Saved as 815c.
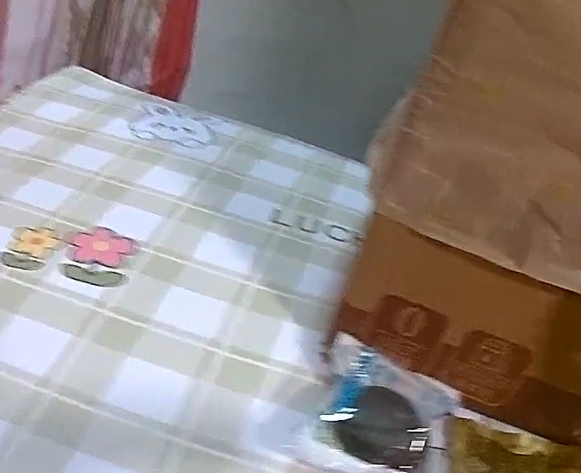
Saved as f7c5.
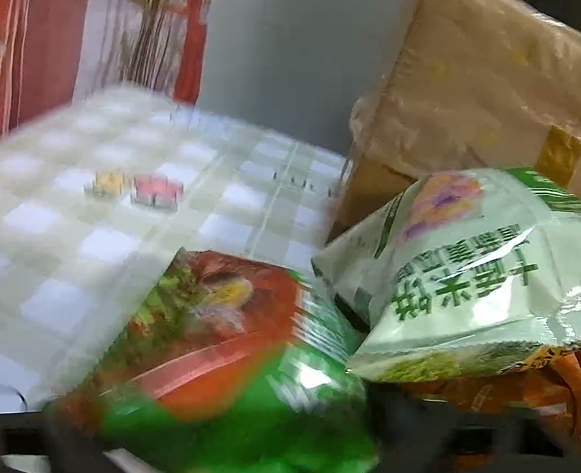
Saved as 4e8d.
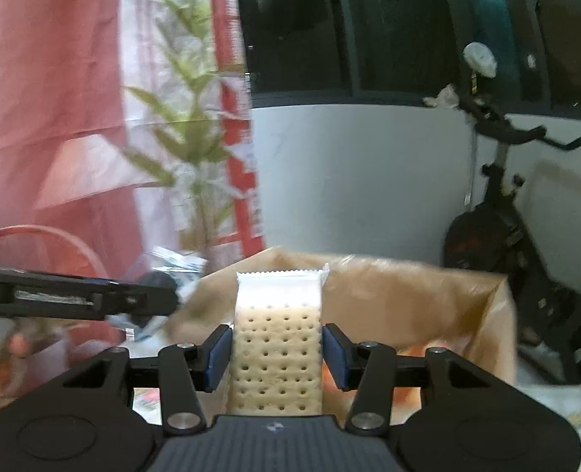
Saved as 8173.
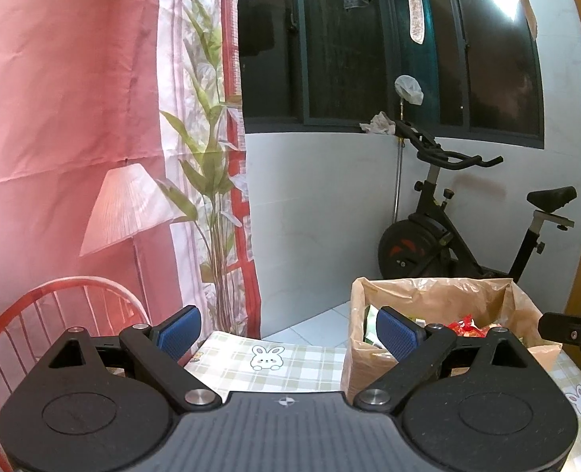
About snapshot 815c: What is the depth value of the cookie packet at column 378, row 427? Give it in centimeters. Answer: 25.6 cm
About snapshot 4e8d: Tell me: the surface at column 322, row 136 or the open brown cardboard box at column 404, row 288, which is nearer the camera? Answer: the open brown cardboard box at column 404, row 288
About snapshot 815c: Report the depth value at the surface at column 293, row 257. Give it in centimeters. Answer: 38.5 cm
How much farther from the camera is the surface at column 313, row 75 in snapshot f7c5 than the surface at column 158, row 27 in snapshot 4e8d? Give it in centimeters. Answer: 80.3 cm
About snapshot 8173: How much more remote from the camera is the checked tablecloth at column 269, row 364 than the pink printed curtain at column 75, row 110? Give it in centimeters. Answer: 28.6 cm
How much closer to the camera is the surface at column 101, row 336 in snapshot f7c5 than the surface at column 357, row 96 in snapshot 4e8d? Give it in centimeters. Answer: 109.7 cm
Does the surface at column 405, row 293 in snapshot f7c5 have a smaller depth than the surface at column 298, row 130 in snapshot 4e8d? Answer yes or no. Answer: yes
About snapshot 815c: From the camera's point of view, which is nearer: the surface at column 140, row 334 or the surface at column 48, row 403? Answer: the surface at column 48, row 403
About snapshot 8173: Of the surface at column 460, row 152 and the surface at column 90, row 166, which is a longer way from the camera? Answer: the surface at column 460, row 152
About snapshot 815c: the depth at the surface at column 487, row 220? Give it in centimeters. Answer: 25.1 cm
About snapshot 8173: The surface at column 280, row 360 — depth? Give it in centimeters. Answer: 59.7 cm
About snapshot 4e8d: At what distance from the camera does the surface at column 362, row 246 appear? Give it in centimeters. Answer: 136.9 cm
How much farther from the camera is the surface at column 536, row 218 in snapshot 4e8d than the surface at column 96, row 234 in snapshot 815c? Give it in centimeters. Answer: 71.8 cm
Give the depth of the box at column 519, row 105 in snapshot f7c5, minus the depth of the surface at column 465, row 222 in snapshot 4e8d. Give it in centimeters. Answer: -101.6 cm
